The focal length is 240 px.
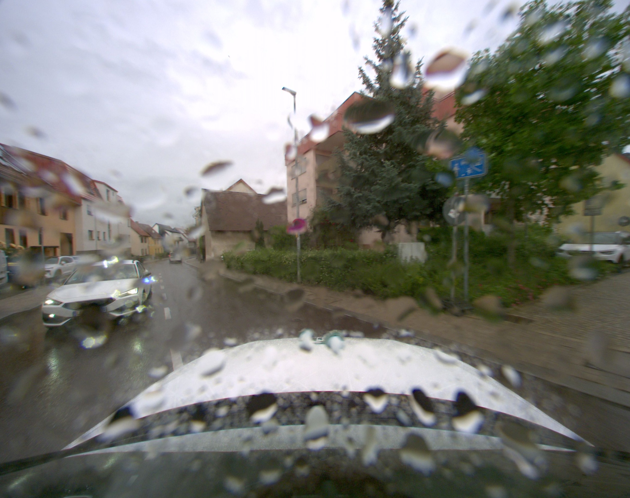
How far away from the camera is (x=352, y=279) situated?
7.72 meters

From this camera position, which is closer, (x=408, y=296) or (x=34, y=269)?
(x=408, y=296)

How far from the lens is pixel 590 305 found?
5064 mm

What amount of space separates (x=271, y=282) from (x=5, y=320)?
770 centimetres

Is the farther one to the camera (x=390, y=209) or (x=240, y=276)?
(x=240, y=276)

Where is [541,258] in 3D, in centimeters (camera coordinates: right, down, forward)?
(799, 38, 849)

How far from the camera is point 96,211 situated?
95.4 feet

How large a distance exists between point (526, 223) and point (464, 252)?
402 cm

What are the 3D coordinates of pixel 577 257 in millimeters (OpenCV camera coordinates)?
(8618, 321, 7858)

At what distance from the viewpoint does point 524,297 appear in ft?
17.4

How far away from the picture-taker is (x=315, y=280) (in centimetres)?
947

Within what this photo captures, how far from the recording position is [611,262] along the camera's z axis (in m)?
8.70

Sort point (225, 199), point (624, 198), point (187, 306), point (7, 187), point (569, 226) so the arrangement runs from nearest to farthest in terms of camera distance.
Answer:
point (187, 306), point (7, 187), point (624, 198), point (569, 226), point (225, 199)

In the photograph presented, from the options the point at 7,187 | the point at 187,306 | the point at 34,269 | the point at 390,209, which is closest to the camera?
the point at 187,306

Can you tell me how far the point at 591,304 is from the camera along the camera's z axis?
5.04m

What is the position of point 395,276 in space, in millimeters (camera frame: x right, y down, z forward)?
(1970, 744, 6146)

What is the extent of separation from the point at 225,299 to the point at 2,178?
18.7 meters

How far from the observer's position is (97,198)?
102 feet

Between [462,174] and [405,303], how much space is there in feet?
10.4

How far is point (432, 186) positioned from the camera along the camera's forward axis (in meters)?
7.72

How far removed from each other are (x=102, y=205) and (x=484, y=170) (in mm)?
40333

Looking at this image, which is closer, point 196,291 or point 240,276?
point 196,291

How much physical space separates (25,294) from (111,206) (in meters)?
31.1
